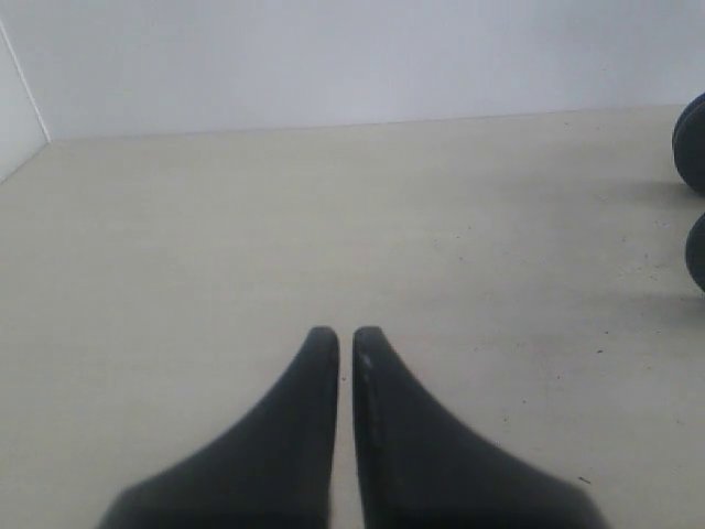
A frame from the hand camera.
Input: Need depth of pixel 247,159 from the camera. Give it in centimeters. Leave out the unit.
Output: 61.5
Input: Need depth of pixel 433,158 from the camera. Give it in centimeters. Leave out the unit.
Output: 57.1
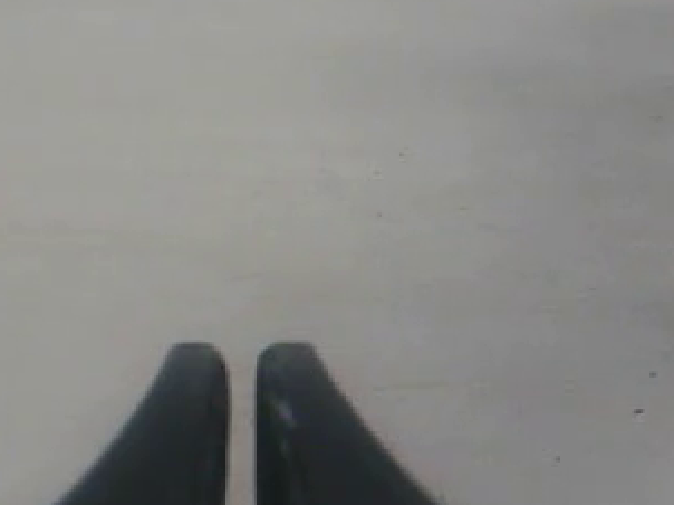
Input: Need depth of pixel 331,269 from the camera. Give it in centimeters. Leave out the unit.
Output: 40.6
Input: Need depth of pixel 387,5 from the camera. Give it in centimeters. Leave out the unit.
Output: 57.7
